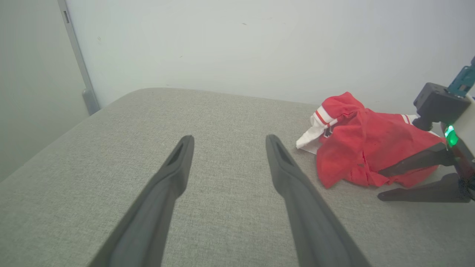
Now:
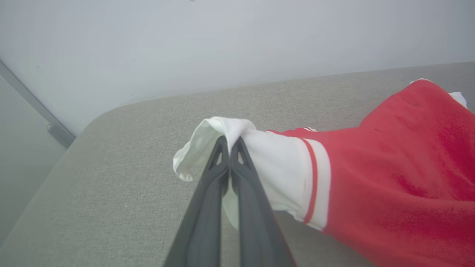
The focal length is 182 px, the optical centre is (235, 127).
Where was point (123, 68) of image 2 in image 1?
[170, 59]
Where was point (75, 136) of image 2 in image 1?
[99, 105]
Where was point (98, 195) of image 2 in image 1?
[138, 134]
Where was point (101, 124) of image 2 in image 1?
[144, 92]
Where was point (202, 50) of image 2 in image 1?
[239, 63]
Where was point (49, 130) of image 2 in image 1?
[83, 94]
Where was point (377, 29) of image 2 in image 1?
[386, 84]
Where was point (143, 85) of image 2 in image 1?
[180, 77]
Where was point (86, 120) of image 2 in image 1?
[117, 94]
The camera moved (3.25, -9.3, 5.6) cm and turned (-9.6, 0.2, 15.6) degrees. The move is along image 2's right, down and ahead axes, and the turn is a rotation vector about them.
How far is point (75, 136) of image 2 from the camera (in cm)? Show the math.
In image 1: (99, 105)
Lens distortion: too large to triangulate
Depth ≈ 71.6 cm
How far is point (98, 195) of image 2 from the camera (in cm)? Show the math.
In image 1: (138, 134)
Lens distortion: too large to triangulate
Depth ≈ 25.1 cm
